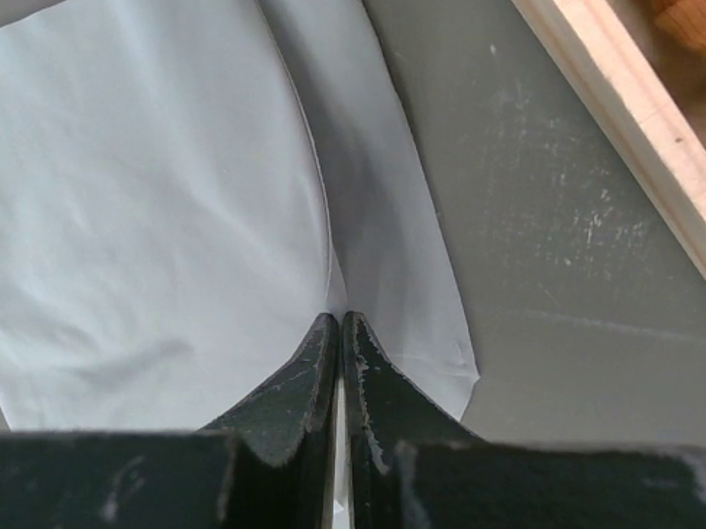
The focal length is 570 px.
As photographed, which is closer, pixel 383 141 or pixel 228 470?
pixel 228 470

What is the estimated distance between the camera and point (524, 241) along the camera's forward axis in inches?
6.18

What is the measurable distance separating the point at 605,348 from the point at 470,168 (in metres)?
0.067

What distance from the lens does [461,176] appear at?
0.153m

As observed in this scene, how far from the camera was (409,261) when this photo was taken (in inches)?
6.46

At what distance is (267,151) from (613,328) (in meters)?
0.110

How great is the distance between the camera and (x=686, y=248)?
0.478 ft

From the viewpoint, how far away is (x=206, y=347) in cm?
17.8

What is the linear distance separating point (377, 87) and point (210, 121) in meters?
0.046

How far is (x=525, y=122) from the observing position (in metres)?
0.145

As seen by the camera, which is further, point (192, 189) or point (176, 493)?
point (192, 189)

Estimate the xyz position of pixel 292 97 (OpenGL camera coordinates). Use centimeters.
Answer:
(-1.6, 4.3, -14.7)

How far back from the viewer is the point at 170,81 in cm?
15.1

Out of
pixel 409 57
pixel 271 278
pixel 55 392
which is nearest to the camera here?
pixel 409 57

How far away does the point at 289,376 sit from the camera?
100 mm

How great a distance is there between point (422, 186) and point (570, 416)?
0.086 meters

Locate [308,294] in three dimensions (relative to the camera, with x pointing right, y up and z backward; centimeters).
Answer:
(-1.3, -0.9, -16.5)

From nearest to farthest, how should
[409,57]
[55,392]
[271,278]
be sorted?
[409,57], [271,278], [55,392]

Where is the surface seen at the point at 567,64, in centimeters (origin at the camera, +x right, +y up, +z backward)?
(4.6, 4.3, -12.1)

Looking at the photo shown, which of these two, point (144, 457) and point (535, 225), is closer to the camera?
point (144, 457)

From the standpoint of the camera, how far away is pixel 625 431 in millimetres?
175

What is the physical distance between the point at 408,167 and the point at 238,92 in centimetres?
4.9

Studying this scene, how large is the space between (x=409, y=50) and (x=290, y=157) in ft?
0.135
